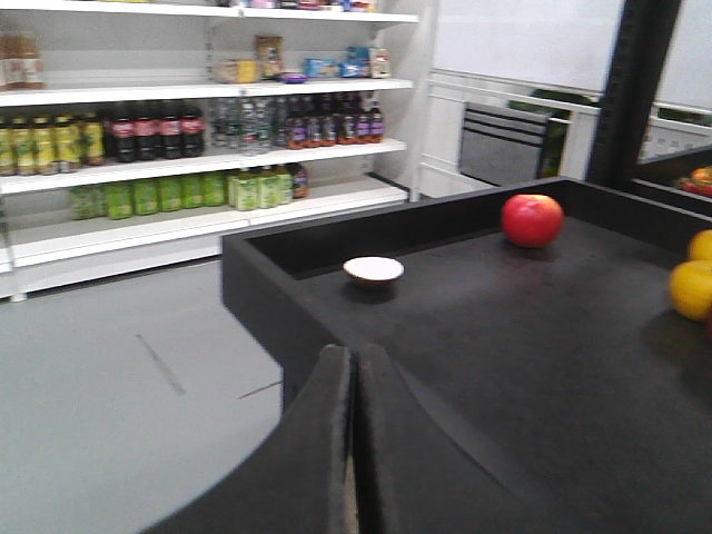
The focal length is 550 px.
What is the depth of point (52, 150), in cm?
213.7
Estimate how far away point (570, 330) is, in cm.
68.7
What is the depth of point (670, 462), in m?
0.487
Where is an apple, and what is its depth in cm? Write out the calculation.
Location: (532, 217)
Opposite edges: (501, 220), (562, 220)
Span in pixels = 562 - 501 = 61 px
Physical span ≈ 9.5 cm
Depth = focal length · physical span / span in pixels = 550 · 9.5 / 61 = 85.7 cm
